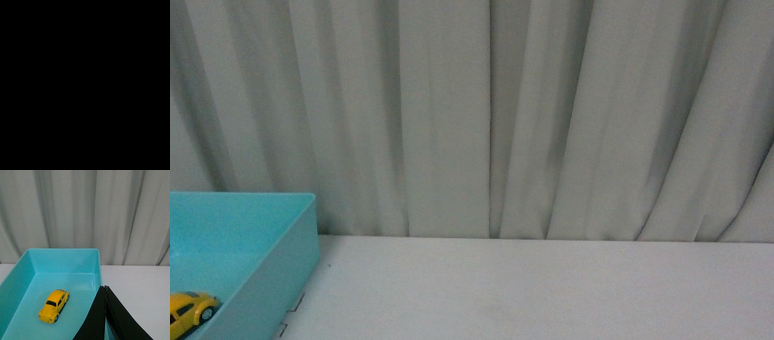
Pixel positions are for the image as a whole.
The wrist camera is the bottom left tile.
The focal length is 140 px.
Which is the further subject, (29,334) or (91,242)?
(91,242)

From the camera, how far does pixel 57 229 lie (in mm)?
491

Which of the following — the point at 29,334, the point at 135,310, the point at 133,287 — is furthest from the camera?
the point at 133,287

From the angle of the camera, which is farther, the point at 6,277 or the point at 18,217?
the point at 18,217

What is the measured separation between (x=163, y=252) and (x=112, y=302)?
0.537 m

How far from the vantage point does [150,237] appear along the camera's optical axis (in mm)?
480

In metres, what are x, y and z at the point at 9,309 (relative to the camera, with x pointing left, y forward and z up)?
(0.193, 0.362, -0.140)

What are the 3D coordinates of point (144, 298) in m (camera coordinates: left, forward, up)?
(-0.189, 0.436, -0.135)

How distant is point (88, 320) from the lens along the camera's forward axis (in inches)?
2.62

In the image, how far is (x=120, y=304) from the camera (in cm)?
7.8

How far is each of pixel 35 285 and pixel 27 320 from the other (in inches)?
5.16

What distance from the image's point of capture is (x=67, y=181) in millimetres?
404

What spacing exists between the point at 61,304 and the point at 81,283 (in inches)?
4.70

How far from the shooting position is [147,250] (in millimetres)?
517

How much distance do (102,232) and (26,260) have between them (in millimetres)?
269

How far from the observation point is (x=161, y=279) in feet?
1.652

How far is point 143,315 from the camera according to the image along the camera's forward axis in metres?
0.384
